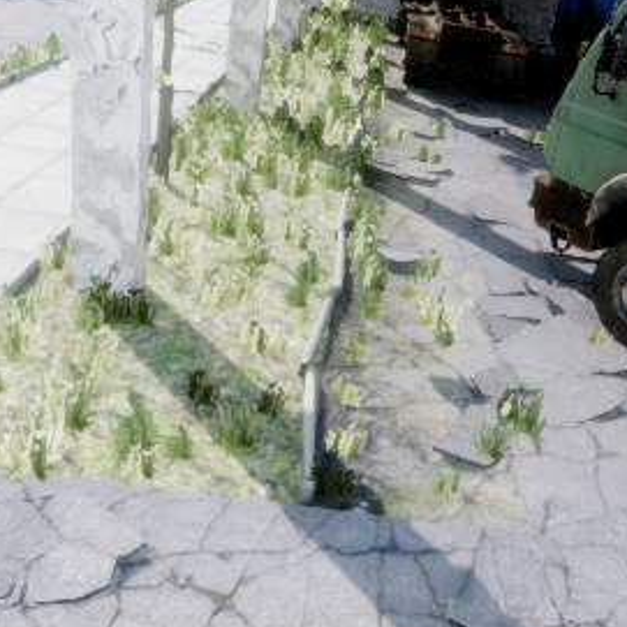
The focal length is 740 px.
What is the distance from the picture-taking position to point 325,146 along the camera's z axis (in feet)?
40.5

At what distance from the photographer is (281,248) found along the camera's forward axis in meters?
8.79

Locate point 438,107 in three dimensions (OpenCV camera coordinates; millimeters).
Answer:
(2795, -4560, 15701)

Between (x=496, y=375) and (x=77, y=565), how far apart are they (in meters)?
3.84

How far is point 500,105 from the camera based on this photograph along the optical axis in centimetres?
1691

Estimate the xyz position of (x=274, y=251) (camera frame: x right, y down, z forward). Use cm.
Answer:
(-41, -76, 871)

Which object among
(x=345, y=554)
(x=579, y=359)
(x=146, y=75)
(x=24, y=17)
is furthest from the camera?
(x=24, y=17)

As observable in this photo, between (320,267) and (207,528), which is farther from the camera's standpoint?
(320,267)

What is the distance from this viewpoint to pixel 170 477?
5.45 m

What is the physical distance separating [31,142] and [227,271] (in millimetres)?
5161

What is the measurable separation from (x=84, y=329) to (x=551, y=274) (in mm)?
5516

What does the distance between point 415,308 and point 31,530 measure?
433cm

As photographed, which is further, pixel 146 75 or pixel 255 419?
pixel 146 75

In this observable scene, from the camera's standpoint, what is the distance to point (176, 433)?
5.84 metres

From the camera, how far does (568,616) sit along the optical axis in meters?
4.71

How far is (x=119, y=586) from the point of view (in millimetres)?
4664

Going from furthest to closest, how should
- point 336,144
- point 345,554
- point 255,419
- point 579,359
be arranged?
point 336,144, point 579,359, point 255,419, point 345,554

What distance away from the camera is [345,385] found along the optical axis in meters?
6.29

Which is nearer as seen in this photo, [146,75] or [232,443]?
[232,443]

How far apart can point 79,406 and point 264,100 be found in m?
10.0

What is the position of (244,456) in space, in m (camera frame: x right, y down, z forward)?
(-0.47, 1.03, 5.70)

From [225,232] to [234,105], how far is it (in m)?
5.42

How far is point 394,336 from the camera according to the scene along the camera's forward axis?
7376 mm
